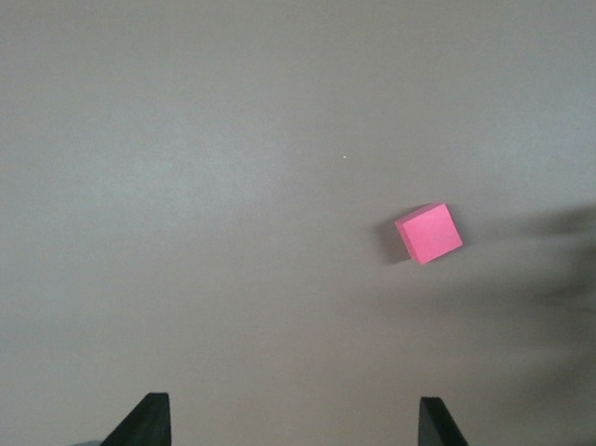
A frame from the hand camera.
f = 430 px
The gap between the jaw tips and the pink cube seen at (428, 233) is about 41.3 cm.
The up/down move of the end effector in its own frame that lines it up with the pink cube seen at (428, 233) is 6.4 cm up.
